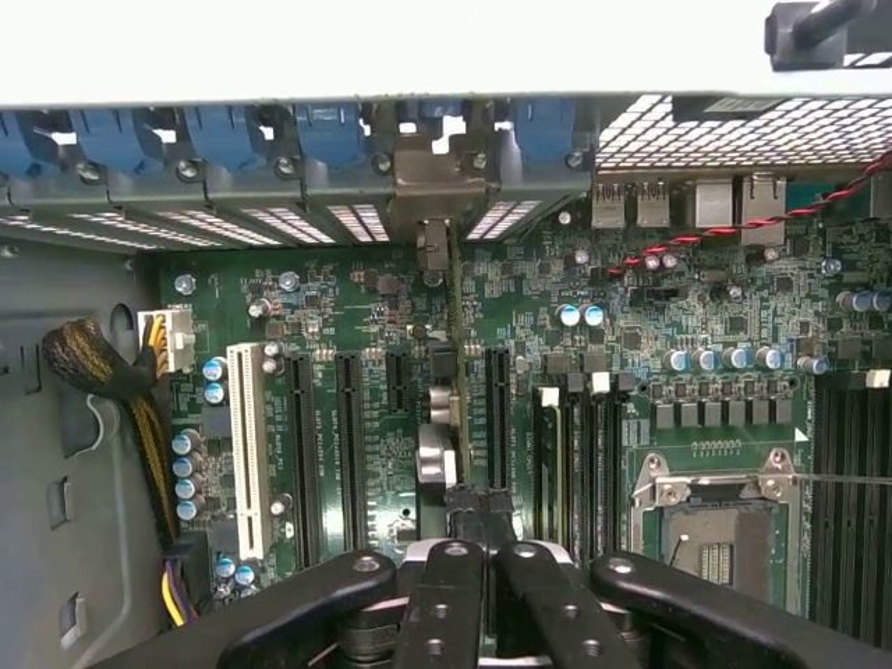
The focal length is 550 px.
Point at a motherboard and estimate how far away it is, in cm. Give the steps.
Position in the image: (636, 400)
Edges: (174, 416), (815, 406)
Apparent size = sqrt((815 - 174)^2 + (416 - 406)^2) = 641 px
True size: about 27.4 cm
Depth = focal length * true size / apparent size = 550 * 27.4 / 641 = 23.5 cm
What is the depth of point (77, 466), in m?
0.176
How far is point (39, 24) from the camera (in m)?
0.071
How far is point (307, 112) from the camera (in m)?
0.100
